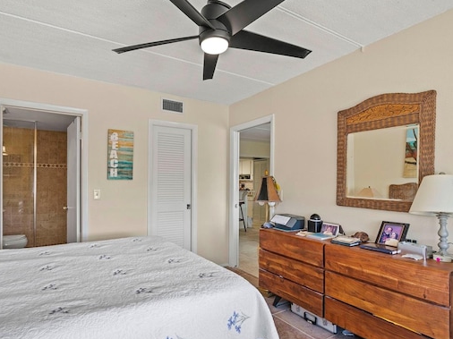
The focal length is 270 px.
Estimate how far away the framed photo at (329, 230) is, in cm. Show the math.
Opposite edges: (321, 229), (339, 229)
Actual span ≈ 17.7 cm
Span in the image = 339 − 321 = 18 px
Distance from the camera = focal length × actual span / span in the image = 270 × 17.7 / 18 = 265.5 cm
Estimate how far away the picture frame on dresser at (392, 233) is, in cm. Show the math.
Opposite edges: (378, 232), (407, 232)
Actual span ≈ 22.8 cm
Span in the image = 407 − 378 = 29 px
Distance from the camera = focal length × actual span / span in the image = 270 × 22.8 / 29 = 212.3 cm
